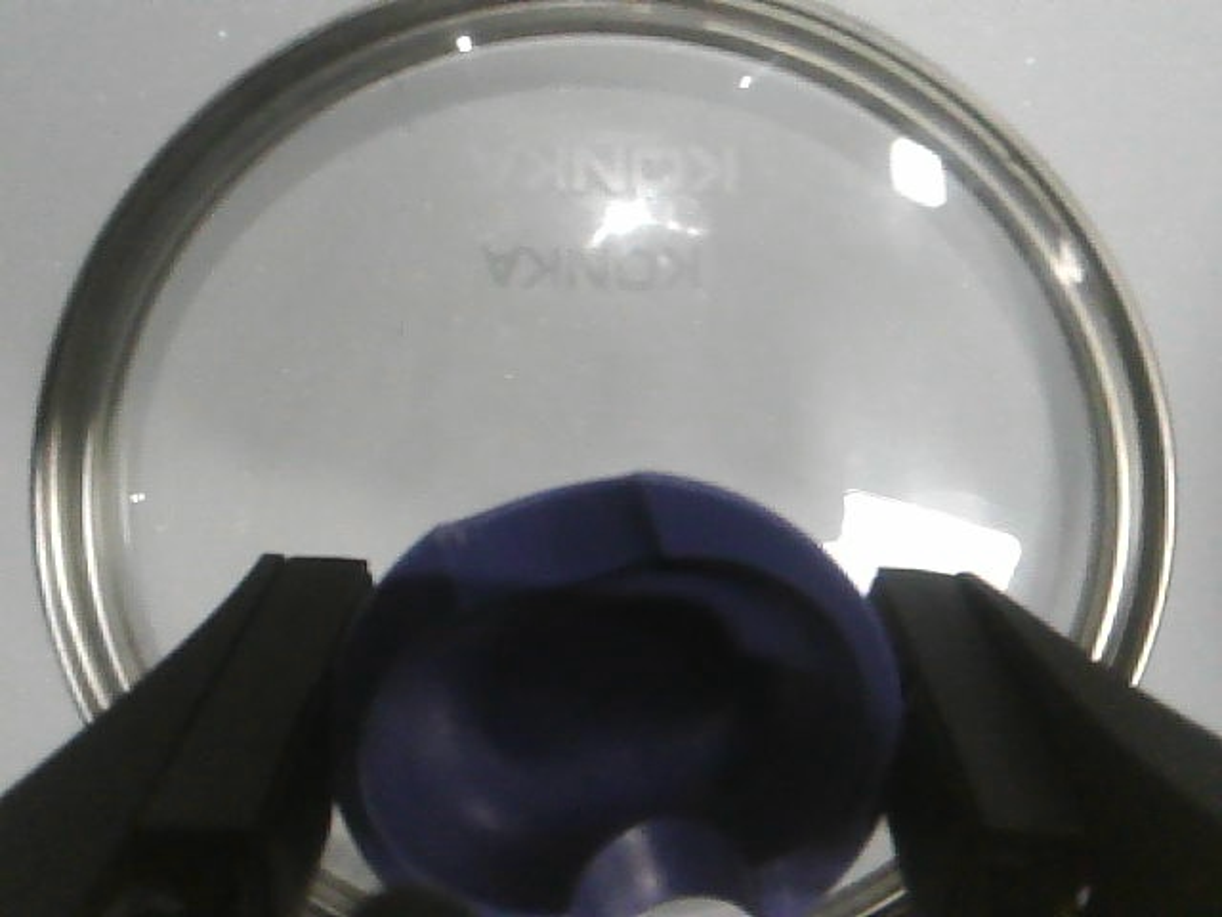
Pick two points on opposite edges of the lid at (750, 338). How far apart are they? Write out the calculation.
True size ~ 16.5 cm
Opposite edges: (51, 363), (1133, 325)
Size in pixels = sqrt((1133 - 51)**2 + (363 - 325)**2) = 1083 px
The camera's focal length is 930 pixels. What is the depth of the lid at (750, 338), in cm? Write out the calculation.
Distance = focal length * true size / size in pixels = 930 * 16.5 / 1083 = 14.2 cm
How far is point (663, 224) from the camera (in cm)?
14.4
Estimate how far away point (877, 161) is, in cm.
14.3
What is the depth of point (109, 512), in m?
0.151
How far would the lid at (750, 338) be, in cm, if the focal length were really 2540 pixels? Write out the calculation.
Distance = focal length * true size / size in pixels = 2540 * 16.5 / 1083 = 38.7 cm
